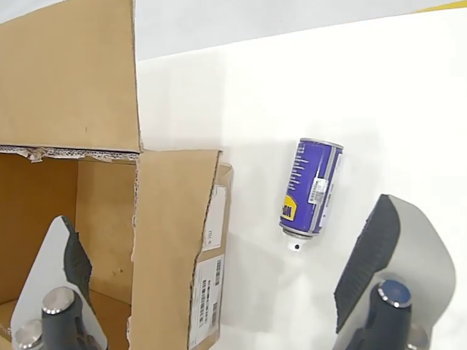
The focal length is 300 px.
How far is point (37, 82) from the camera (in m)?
0.30
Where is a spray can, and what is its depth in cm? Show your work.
Location: (309, 189)
Endpoints: (287, 190), (329, 200)
Apparent span = √((329 - 287)² + (200 - 190)²) = 43 px
True span ≈ 4.2 cm
Distance from the camera = focal length × true span / apparent span = 300 × 4.2 / 43 = 29.3 cm
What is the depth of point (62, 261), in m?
0.10
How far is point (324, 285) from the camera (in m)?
0.33
